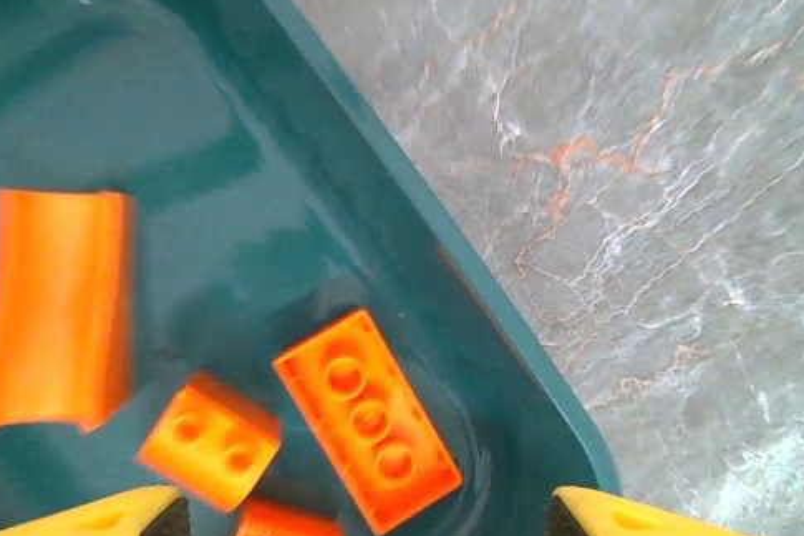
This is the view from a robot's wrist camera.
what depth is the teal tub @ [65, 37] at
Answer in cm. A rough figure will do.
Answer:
20 cm.
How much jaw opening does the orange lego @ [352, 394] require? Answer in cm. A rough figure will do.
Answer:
Best guess: 3 cm.
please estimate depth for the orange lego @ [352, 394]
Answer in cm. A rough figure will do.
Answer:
That's 20 cm.
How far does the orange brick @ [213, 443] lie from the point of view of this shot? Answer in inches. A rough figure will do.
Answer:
It's 7 in away.
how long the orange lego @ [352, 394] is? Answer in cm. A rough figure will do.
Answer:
It's about 6 cm long.
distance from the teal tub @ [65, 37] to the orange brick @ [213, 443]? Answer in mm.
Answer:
I get 130 mm.
